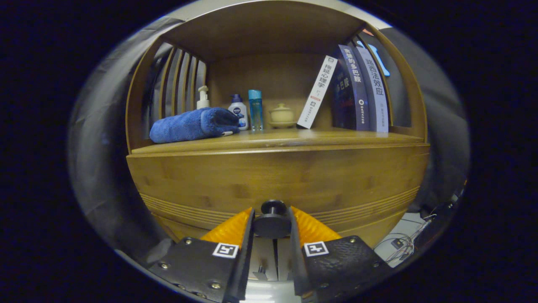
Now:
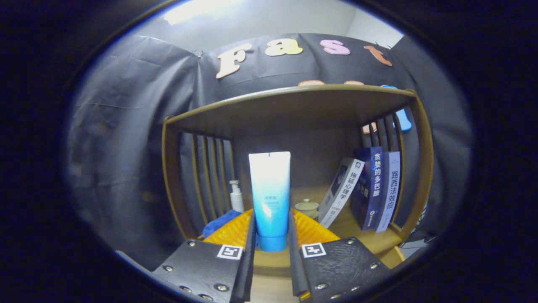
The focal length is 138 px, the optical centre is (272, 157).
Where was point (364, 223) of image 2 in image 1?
[356, 118]
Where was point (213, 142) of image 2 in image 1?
[189, 58]
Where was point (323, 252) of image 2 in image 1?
on the gripper
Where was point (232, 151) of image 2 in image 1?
[206, 73]
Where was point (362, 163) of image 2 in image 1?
[335, 59]
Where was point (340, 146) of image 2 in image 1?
[315, 66]
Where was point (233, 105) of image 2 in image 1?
[221, 12]
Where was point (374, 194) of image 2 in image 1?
[355, 80]
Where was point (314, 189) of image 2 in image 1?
[290, 104]
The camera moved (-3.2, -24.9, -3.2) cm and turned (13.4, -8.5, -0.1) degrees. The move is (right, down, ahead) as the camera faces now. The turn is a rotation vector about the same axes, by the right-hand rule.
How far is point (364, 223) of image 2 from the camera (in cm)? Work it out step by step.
Same point in image 1: (356, 118)
Lens distortion: too large to triangulate
Depth by eye ≈ 26.6 cm
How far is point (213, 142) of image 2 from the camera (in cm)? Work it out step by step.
Same point in image 1: (189, 58)
Lens distortion: too large to triangulate
Depth by eye ≈ 42.3 cm
